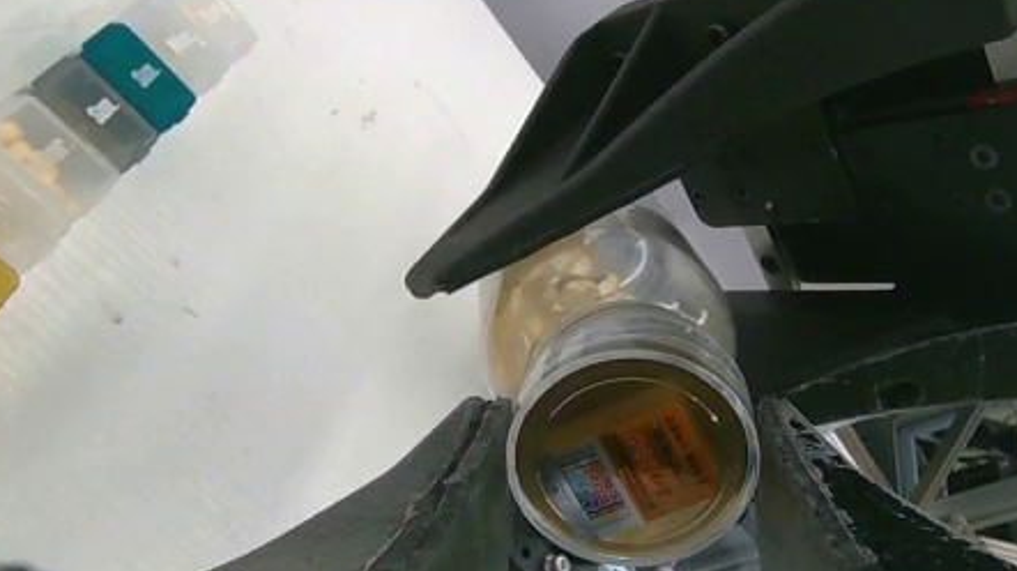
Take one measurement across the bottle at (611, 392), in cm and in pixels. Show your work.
Real span ≈ 3.5 cm
Edge pixels: (513, 415), (735, 365)
Apparent span = √((735 - 513)² + (415 - 365)²) = 228 px
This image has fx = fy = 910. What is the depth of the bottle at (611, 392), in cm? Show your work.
Distance = focal length × real span / apparent span = 910 × 3.5 / 228 = 14.0 cm
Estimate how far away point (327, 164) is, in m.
0.439
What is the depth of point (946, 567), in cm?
7.8
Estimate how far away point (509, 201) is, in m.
0.183
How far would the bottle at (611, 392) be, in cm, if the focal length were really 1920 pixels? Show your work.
Distance = focal length × real span / apparent span = 1920 × 3.5 / 228 = 29.5 cm
